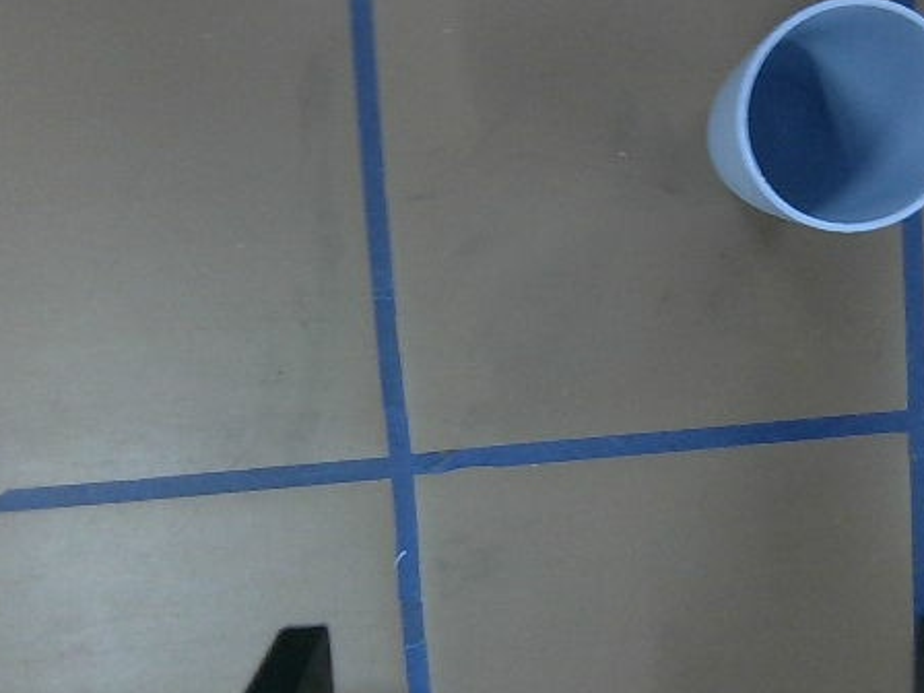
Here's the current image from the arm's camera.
**Question:** Relative to the claw's center line in the wrist camera, how far up or down is the cup at [838, 126]? In centimetres, please. A rough figure will do. Answer in JSON. Use signs: + is down.
**Answer:** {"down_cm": -11}

**Question:** how far forward must the claw go to be level with the cup at [838, 126]
In centimetres, please. A rough figure will do. Answer in JSON.
**Answer:** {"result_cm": 26}

**Question:** Looking down from my wrist, is the cup at [838, 126] off to my left? Answer in JSON.
**Answer:** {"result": false}

